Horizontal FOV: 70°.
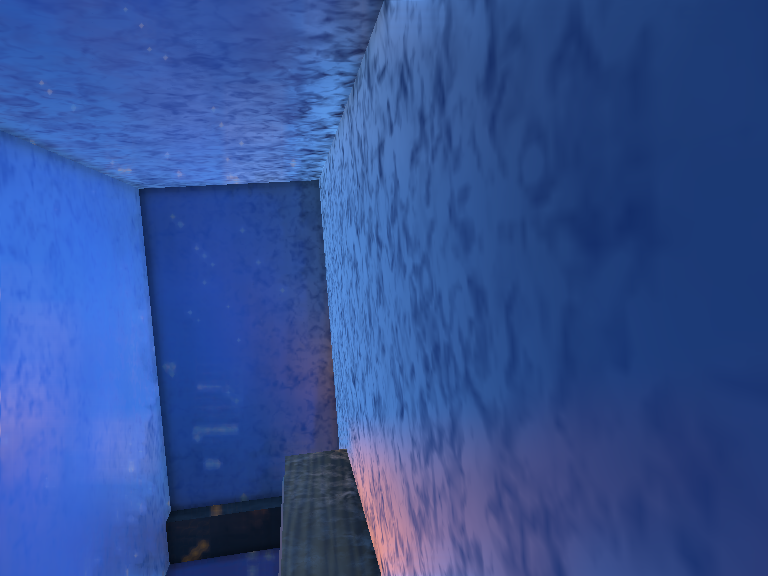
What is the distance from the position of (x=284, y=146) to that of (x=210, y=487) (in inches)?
41.93

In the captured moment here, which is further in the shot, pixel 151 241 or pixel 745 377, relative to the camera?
pixel 151 241

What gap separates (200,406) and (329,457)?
1.619ft

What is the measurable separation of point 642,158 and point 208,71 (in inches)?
22.77

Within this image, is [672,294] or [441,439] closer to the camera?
[672,294]

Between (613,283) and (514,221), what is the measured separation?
7.5cm

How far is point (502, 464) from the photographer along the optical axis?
0.272m

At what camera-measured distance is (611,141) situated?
0.160 metres

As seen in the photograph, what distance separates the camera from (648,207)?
14.6 cm

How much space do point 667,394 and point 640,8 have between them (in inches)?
3.95

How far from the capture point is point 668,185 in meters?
0.137

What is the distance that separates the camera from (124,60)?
56.6 centimetres

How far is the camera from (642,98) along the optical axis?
0.145 m

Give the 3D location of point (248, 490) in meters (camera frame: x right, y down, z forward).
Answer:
(-0.402, 0.601, 1.637)

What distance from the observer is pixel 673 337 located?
140 mm

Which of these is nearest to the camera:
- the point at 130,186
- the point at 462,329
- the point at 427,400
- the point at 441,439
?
the point at 462,329

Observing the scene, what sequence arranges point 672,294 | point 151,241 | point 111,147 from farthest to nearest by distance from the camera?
point 151,241 → point 111,147 → point 672,294

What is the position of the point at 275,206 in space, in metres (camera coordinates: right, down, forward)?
(-0.315, -0.236, 1.599)

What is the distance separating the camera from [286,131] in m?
0.946

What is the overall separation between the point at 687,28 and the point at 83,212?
3.916 ft

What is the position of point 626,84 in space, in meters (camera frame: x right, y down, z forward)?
(0.066, -0.056, 0.151)

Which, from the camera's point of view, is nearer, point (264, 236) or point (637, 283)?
point (637, 283)

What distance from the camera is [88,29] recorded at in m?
0.487
